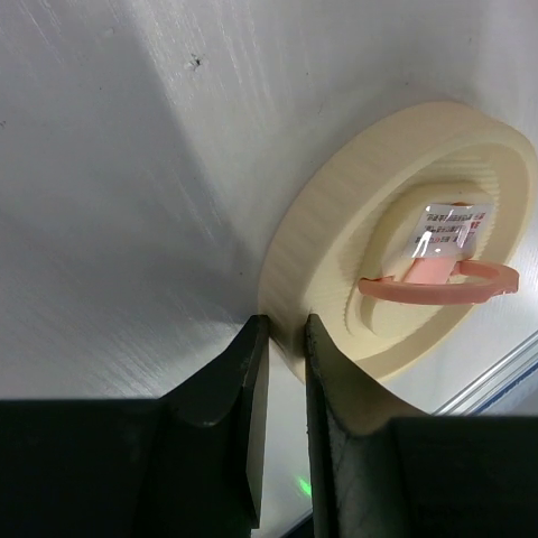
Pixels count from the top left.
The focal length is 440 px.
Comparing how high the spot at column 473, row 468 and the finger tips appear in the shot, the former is lower.
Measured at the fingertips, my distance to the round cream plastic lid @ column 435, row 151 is 3 in.
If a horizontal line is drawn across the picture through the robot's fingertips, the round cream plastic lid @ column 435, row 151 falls above it.
